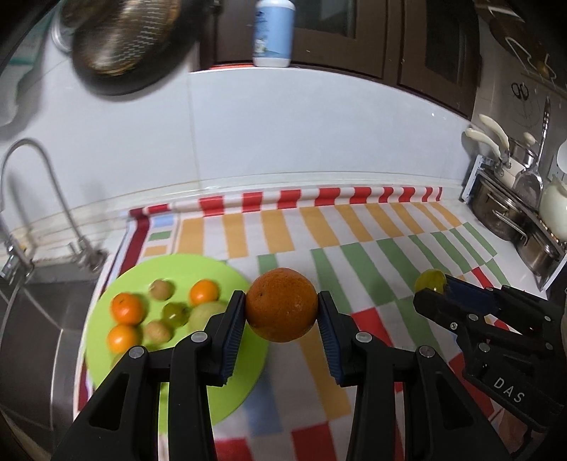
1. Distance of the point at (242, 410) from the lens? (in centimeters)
About 15.2 centimeters.
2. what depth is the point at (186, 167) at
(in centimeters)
About 32.4 centimeters.
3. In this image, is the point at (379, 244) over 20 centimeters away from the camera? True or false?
True.
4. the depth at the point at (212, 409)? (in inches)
About 5.5 inches.
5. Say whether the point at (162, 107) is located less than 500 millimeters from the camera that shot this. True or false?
True.
